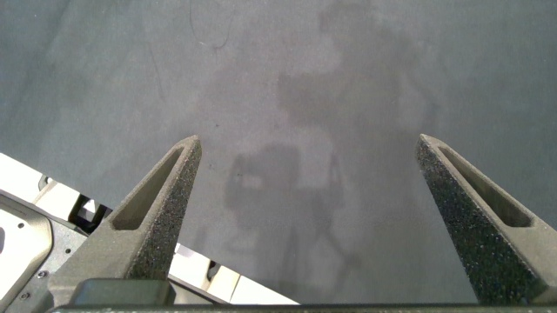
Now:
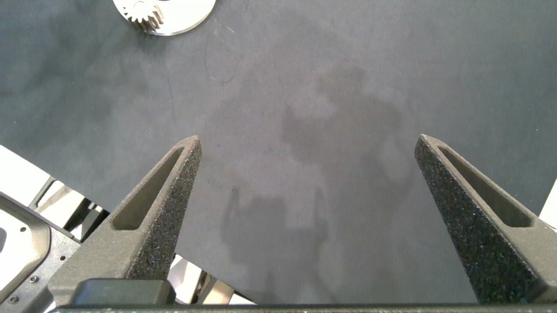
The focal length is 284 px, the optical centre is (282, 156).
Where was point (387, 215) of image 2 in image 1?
[412, 193]
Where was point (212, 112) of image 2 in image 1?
[206, 86]
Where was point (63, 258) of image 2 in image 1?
[68, 251]
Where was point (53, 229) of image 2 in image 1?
[54, 222]
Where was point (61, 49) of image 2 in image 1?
[15, 19]
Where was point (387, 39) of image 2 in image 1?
out of view
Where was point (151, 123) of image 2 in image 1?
[137, 103]
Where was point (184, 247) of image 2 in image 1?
[191, 238]
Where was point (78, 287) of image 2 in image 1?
on the gripper
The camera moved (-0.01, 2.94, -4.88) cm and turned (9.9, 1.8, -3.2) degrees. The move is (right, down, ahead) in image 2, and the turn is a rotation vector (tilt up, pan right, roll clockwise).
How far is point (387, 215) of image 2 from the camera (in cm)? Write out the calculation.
Same point in image 1: (412, 193)
Lens distortion: small
Corrected for the turn = (412, 193) rotated by (-9.9, -1.8, 3.2) degrees = (403, 251)
Disparity in y = 251 - 215 = 36 px
Pixels from centre = 251 - 156 = 95 px
Depth = (focal length * move down - pixels from centre * move ahead) / disparity = (284 * 2.94 - 95 * (-4.88)) / 36 = (834.96 - (-463.6)) / 36 = 1298.56 / 36 = 36.1 cm
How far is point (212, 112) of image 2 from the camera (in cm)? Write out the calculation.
Same point in image 1: (206, 86)
Lens distortion: small
Corrected for the turn = (206, 86) rotated by (-9.9, -1.8, 3.2) degrees = (201, 132)
Disparity in y = 132 - 112 = 20 px
Pixels from centre = 132 - 156 = -24 px
Depth = (focal length * move down - pixels from centre * move ahead) / disparity = (284 * 2.94 - (-24) * (-4.88)) / 20 = (834.96 - 117.12) / 20 = 717.84 / 20 = 35.9 cm
